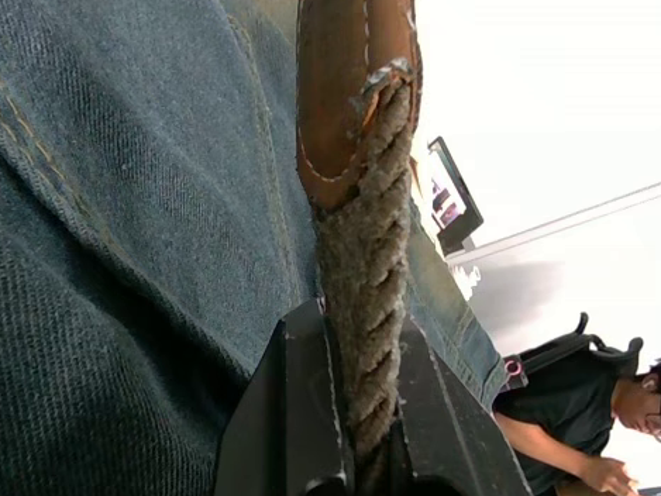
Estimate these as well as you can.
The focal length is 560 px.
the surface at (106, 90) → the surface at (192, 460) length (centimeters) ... 8
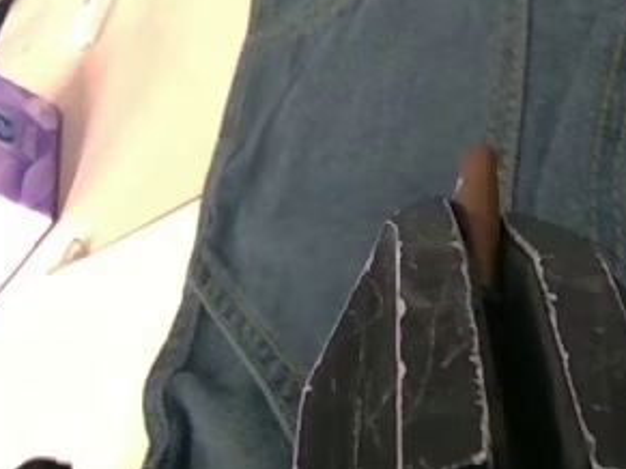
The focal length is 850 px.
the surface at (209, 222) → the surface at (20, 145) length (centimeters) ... 22
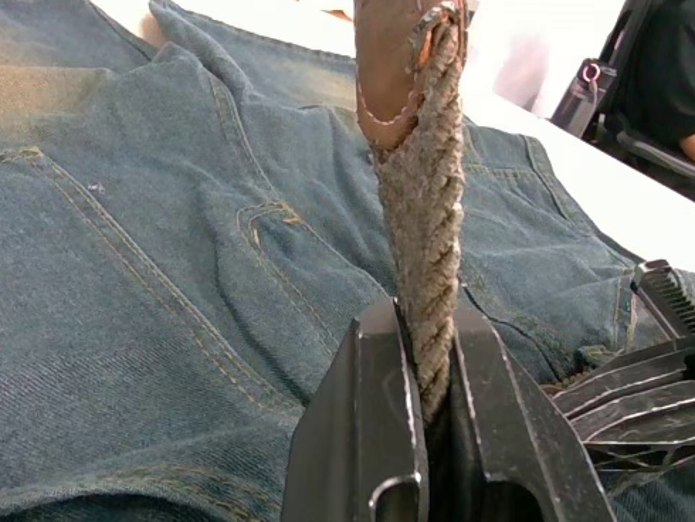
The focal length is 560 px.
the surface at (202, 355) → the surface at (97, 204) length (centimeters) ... 9
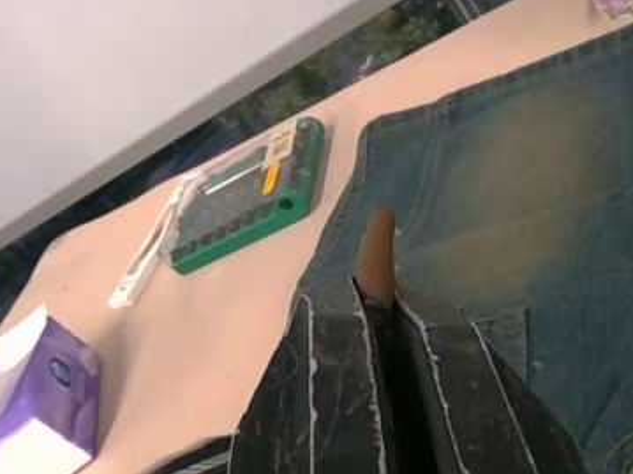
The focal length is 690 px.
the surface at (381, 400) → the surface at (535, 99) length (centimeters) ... 41
